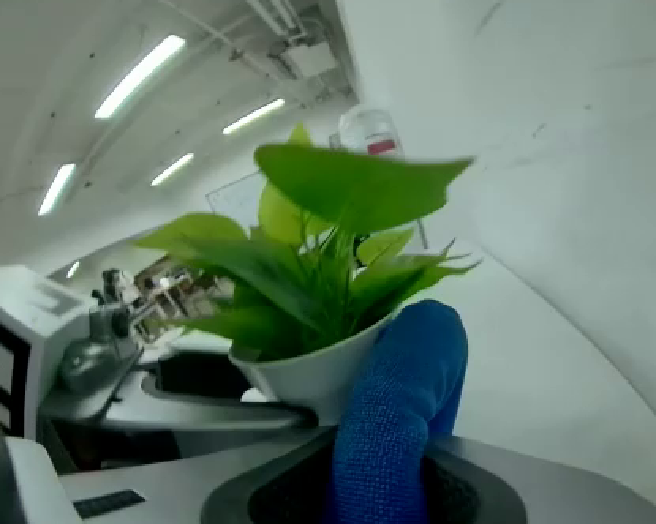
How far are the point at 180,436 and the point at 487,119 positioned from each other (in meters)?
0.431

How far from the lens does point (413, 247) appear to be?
1.354 m

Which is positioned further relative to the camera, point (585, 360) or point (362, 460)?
point (585, 360)

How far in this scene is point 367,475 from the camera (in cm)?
5.1

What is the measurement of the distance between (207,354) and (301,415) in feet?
0.279

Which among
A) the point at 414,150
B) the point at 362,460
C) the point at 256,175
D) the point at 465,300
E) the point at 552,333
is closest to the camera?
the point at 362,460

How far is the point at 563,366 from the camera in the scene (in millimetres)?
123

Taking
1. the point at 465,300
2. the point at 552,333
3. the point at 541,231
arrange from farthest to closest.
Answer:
the point at 465,300 > the point at 541,231 > the point at 552,333

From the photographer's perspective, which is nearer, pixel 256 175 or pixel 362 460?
pixel 362 460

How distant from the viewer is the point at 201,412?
0.091m

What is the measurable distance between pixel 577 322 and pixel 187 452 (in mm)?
327

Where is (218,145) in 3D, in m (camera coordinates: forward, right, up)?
(5.142, -2.443, 2.596)

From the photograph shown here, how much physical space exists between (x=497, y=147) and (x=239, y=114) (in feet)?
18.591

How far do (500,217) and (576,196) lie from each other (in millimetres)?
181

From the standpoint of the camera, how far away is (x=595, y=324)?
132mm

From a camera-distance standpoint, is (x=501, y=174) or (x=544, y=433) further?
(x=501, y=174)

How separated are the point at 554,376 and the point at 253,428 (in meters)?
0.215

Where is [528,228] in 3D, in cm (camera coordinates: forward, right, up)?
(23.8, 24.6, 5.3)

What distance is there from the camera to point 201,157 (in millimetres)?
5166

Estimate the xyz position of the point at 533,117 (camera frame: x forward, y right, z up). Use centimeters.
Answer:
(17.2, 19.1, 15.5)

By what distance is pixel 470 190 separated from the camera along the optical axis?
1.377ft

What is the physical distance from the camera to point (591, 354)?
116mm

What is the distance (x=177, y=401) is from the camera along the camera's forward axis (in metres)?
0.093
